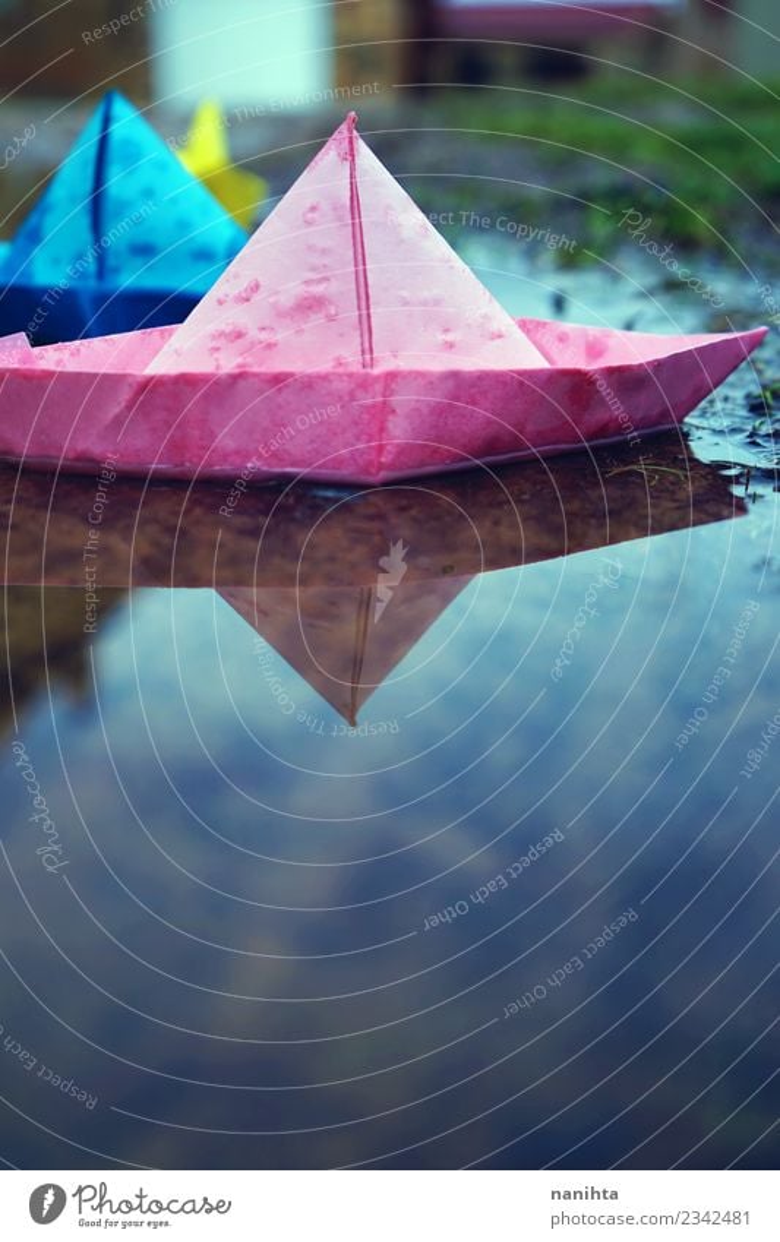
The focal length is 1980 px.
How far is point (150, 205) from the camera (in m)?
0.888
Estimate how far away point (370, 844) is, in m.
0.562
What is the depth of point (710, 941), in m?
0.534
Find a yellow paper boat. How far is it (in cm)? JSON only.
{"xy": [220, 166], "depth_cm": 111.6}
